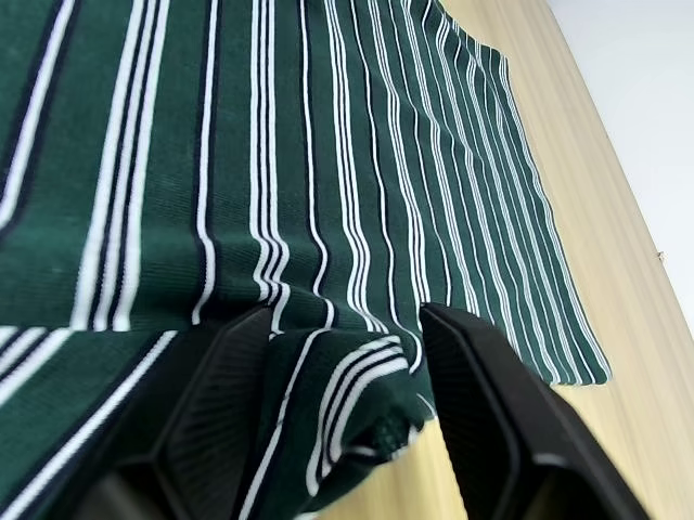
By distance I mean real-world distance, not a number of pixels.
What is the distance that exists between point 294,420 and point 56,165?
9.2 centimetres

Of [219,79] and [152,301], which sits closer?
[152,301]

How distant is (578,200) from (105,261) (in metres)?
0.432

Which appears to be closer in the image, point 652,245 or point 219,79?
point 219,79

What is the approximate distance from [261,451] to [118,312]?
2.02 inches

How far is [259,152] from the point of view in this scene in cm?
12.5

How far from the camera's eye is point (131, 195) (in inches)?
3.71

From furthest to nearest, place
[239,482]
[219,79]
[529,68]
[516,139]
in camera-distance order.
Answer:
[529,68]
[516,139]
[219,79]
[239,482]

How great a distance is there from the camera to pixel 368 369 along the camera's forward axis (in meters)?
0.081

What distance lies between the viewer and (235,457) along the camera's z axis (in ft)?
0.237

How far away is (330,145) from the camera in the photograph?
0.152 metres

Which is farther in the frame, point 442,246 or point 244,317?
point 442,246

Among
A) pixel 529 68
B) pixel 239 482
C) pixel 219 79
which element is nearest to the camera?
pixel 239 482

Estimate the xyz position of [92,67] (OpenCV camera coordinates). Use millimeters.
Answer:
(-76, -64, 98)

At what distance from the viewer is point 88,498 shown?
0.149 feet

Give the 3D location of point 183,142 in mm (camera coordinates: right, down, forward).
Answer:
(-53, -45, 107)

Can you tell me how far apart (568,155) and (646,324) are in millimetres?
217

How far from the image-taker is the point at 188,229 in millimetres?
98

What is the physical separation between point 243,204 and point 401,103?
14.3 centimetres

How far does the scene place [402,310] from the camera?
0.482ft

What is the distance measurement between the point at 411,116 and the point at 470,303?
123 millimetres

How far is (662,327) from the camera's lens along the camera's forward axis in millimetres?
413

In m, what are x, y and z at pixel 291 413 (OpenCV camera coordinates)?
(-0.014, 0.034, 0.084)
